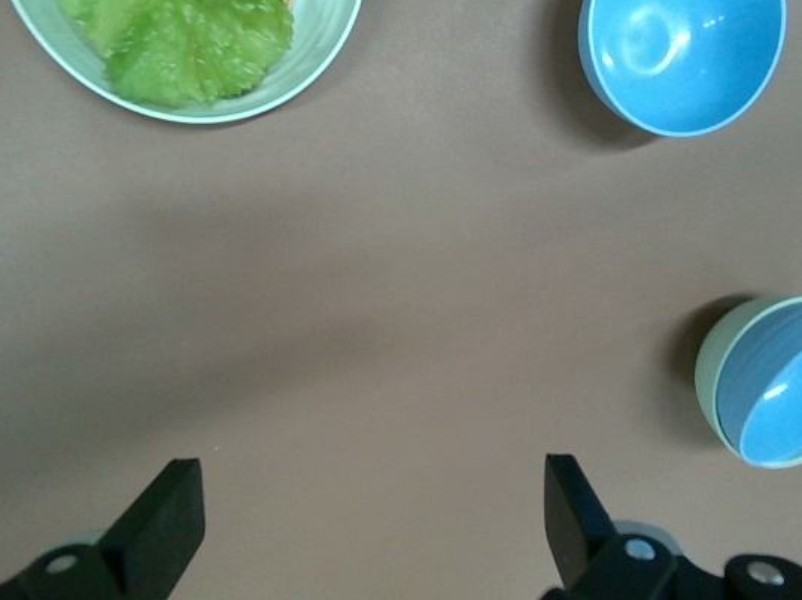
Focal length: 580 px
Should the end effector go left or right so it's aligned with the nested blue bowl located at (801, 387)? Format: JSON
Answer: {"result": "right"}
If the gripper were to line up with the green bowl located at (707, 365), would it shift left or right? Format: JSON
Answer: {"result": "right"}
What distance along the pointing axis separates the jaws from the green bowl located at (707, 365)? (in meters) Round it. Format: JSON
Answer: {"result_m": 0.26}
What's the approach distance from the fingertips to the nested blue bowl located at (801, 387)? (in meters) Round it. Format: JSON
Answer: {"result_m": 0.28}
